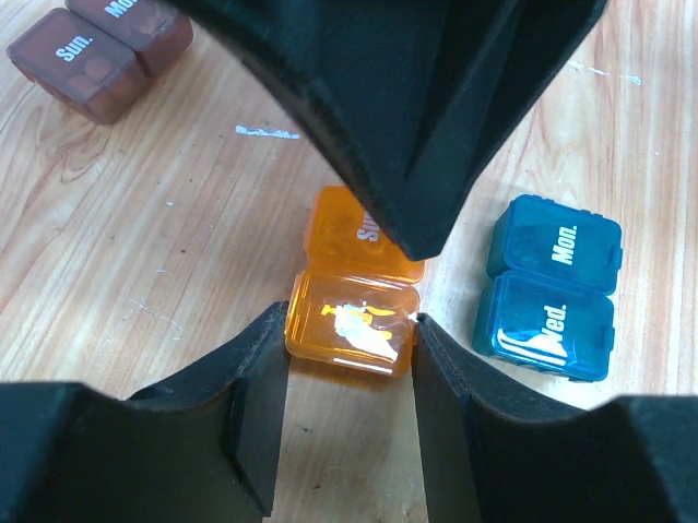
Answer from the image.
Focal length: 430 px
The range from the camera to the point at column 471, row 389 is 8.0 centimeters.
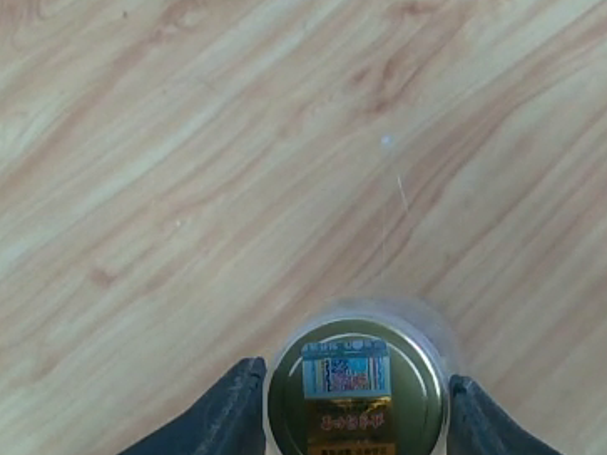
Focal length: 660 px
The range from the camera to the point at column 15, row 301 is 25.1 centimeters.
